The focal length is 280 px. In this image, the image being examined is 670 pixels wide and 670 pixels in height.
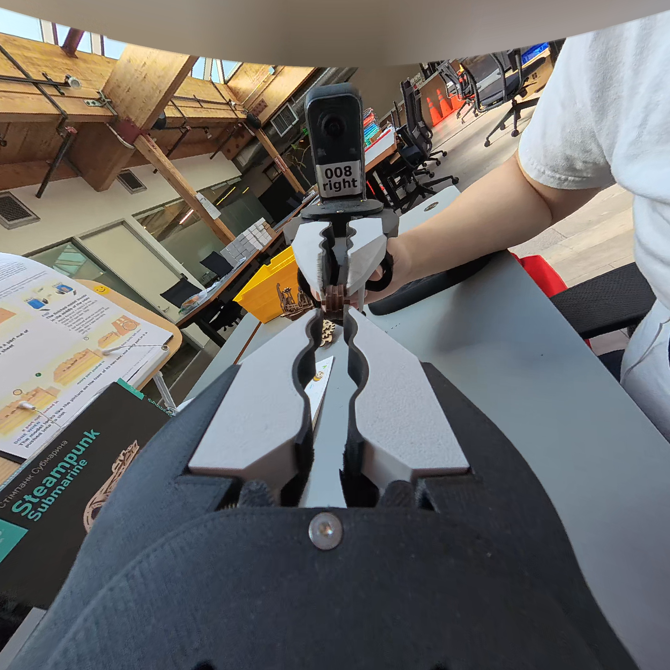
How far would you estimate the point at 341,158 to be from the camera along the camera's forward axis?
239 millimetres

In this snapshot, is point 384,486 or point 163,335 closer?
point 384,486

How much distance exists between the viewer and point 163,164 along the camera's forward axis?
4.239 m

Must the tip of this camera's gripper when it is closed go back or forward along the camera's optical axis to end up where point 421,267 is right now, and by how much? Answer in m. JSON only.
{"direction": "forward", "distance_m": 0.171}

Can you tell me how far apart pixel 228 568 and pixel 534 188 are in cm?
41.4

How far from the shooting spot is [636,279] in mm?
348

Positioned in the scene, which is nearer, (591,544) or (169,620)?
(169,620)

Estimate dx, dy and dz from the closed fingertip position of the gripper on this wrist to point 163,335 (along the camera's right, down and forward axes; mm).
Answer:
(-348, 16, 419)

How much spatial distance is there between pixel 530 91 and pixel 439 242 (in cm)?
501.0

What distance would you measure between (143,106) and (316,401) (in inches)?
211.68

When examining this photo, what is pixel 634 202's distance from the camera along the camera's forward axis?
0.209 meters

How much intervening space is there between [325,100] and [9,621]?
1560 millimetres

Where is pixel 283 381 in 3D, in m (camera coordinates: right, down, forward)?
(-0.016, 0.015, 0.089)

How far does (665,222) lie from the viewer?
17.2cm

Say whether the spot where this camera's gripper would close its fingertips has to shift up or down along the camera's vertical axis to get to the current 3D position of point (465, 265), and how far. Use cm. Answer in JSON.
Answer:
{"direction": "up", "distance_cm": 7.5}

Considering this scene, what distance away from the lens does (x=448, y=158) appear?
4118mm

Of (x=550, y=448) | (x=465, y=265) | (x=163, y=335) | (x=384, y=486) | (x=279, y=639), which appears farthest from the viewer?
(x=163, y=335)

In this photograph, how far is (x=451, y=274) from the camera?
364 millimetres

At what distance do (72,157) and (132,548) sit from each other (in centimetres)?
649.1

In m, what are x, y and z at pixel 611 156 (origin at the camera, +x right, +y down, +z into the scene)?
(0.209, -0.135, 0.213)

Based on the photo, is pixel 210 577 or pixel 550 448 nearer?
pixel 210 577

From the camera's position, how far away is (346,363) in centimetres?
38.8

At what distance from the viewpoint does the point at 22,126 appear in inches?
132.39

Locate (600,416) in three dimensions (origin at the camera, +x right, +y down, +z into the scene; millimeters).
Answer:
(164, 50, 174)

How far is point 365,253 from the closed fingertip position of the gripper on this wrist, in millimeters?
42

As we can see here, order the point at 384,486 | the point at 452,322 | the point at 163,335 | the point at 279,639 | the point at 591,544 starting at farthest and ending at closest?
the point at 163,335 → the point at 452,322 → the point at 591,544 → the point at 384,486 → the point at 279,639

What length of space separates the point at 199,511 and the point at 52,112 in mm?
5078
